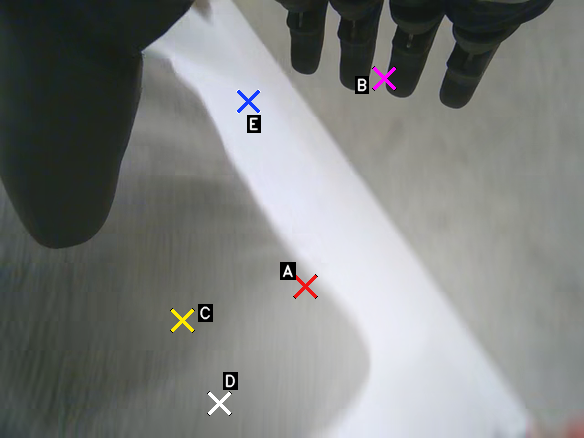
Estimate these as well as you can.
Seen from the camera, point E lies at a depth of 0.49 m.
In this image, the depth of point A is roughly 0.31 m.
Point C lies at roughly 0.20 m from the camera.
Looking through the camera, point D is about 0.19 m away.
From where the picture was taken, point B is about 0.66 m away.
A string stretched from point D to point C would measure 0.05 m.
